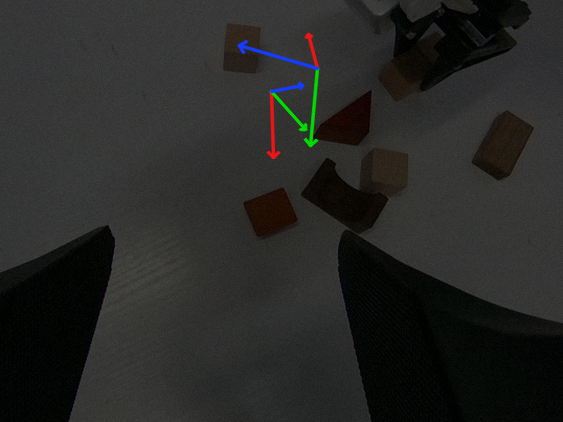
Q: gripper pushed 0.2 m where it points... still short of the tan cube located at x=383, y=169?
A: no
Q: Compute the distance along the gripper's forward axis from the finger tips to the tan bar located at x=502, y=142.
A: roughly 0.187 m
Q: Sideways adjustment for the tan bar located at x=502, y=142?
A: right: 0.241 m
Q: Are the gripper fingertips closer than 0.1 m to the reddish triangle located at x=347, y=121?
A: no
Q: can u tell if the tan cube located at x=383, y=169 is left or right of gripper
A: right
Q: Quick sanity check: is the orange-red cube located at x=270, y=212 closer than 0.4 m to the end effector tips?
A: yes
